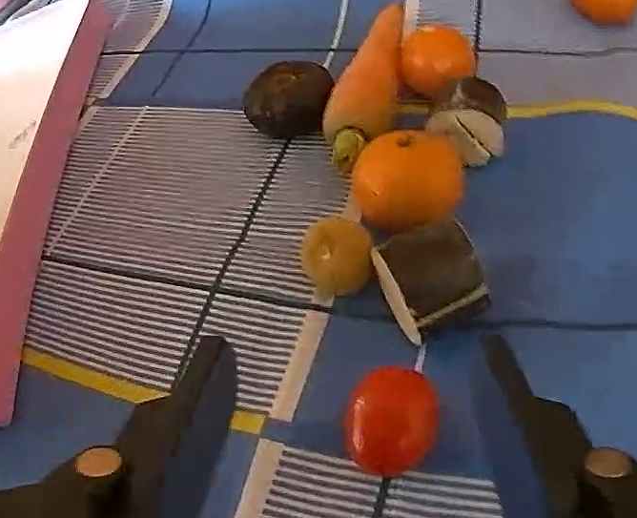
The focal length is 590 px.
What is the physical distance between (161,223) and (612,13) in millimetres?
243

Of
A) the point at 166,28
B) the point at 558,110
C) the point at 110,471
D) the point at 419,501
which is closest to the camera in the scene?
the point at 110,471

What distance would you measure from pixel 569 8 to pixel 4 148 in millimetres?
337

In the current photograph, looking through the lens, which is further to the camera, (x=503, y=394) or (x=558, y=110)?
(x=558, y=110)

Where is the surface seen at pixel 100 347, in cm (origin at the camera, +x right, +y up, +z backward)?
(-8.4, -3.6, -21.5)

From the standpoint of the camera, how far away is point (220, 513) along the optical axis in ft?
0.550

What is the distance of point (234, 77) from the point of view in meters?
0.304

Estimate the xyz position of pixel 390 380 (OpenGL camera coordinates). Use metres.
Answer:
(0.020, -0.034, -0.160)

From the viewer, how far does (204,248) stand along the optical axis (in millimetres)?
234

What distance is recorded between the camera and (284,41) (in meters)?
0.311

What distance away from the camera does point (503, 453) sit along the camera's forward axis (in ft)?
0.305

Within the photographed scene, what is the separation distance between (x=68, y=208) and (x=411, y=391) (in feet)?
0.641

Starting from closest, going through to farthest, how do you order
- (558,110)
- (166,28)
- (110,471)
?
(110,471), (558,110), (166,28)

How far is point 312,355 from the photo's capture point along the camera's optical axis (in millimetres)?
195

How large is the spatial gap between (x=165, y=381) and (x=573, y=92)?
0.210 meters

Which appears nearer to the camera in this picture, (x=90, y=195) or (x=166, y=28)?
(x=90, y=195)

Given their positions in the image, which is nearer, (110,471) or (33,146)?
(110,471)

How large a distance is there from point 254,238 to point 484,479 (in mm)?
127

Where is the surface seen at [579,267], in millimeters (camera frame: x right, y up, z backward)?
(90, -5, -189)

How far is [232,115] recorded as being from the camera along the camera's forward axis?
28.4 centimetres

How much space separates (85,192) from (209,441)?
0.698 feet

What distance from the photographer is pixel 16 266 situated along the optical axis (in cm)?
22.5

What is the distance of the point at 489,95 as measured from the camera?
0.719 ft
